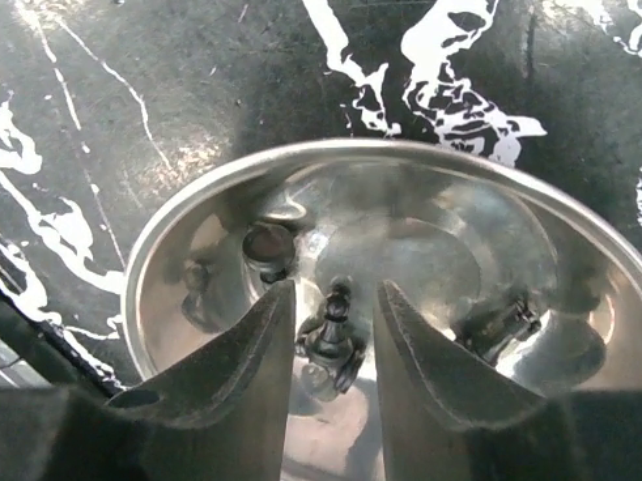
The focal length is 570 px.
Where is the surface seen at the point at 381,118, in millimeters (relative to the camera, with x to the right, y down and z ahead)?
(16, -32, 144)

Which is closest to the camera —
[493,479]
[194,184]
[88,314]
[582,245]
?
[493,479]

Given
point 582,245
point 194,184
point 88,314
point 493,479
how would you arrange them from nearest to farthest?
point 493,479
point 194,184
point 582,245
point 88,314

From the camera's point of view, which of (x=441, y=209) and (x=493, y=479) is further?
(x=441, y=209)

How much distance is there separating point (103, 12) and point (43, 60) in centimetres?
2.6

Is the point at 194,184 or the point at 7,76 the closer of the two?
the point at 194,184

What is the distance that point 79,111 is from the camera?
16.2 cm

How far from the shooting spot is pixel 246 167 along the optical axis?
0.378 ft

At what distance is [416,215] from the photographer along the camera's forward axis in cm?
15.9

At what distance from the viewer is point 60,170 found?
17.8 centimetres

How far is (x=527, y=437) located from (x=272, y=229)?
0.433 ft

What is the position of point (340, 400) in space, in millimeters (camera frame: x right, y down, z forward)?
(7, 56, 199)

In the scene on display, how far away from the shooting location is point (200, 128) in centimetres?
15.8

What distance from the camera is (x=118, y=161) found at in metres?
0.171

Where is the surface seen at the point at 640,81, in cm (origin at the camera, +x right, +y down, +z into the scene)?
(7.3, -3.6, 12.5)

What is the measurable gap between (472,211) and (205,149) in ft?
0.252

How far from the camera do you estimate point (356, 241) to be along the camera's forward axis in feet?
0.553

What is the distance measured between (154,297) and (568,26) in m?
0.121

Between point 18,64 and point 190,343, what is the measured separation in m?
0.093

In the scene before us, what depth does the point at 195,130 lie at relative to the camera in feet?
0.518

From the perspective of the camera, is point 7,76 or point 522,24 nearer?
point 522,24

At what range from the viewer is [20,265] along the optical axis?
0.689 ft

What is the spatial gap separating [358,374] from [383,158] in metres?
0.111
